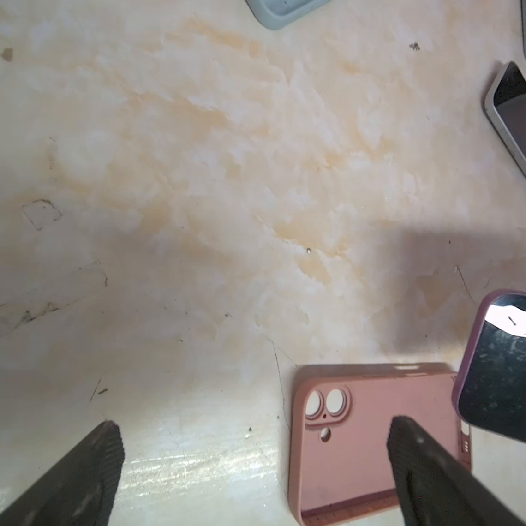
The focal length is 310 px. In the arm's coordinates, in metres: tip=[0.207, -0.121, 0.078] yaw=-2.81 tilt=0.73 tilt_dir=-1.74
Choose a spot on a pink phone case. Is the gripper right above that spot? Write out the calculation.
Pink phone case: at (342, 489)
Going straight down, the gripper lands at: (196, 392)
Offset right in the image ≈ 0.091 m
Offset up in the image ≈ -0.061 m
Image right, in the arm's axes = (cos(yaw), sin(yaw)) = (cos(-2.81), sin(-2.81)) = (-0.946, -0.326)
Image up, in the arm's axes = (-sin(yaw), cos(yaw)) = (0.326, -0.946)
Move = offset right × image right + offset up × image up = 0.091 × (-0.946, -0.326) + (-0.061) × (0.326, -0.946) = (-0.106, 0.028) m
Target = tip + move = (0.207, -0.121) + (-0.106, 0.028) = (0.101, -0.093) m
Length of the move = √((-0.106)² + 0.028²) = 0.110 m
Lined up (within 0.02 m)? 0.110 ≥ 0.02, so no
